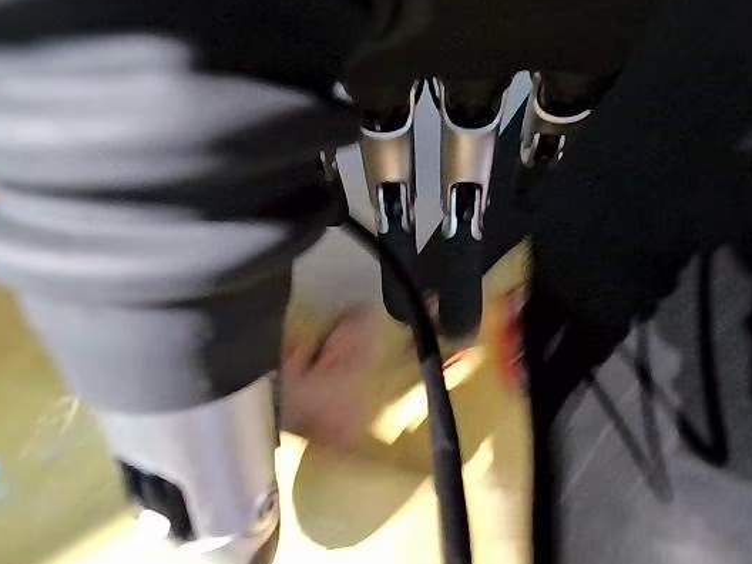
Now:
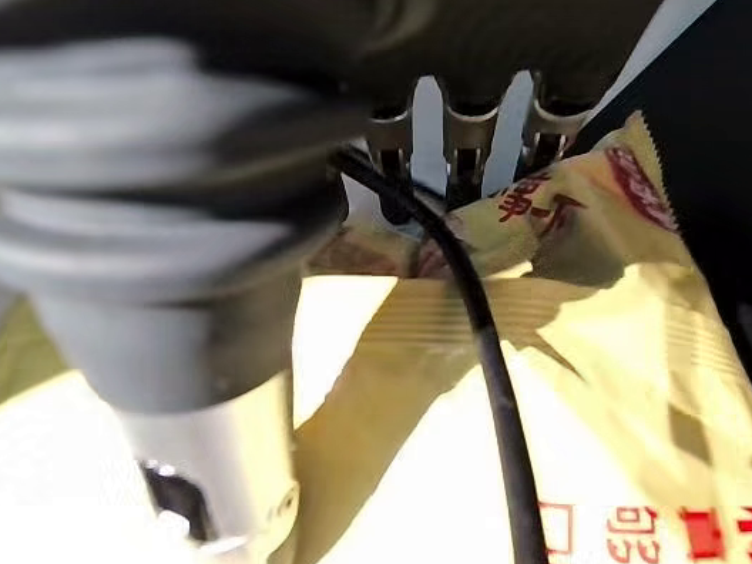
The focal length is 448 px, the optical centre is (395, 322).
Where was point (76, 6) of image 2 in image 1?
on the gripper
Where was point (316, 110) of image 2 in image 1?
on the gripper
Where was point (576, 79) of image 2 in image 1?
on the gripper
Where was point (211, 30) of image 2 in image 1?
on the gripper
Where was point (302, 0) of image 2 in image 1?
on the gripper
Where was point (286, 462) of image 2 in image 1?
on the gripper
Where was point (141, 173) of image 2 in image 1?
on the gripper
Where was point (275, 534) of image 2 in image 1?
on the gripper
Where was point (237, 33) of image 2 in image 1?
on the gripper
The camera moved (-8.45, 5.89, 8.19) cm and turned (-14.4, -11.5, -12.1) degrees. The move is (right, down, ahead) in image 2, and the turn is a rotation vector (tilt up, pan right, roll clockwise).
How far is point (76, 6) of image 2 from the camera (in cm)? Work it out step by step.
Match in image 1: it moves with the camera, so can't triangulate
Depth by eye: about 3.8 cm
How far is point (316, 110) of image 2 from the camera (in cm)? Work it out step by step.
Match in image 1: it moves with the camera, so can't triangulate
Depth by eye: about 5.2 cm
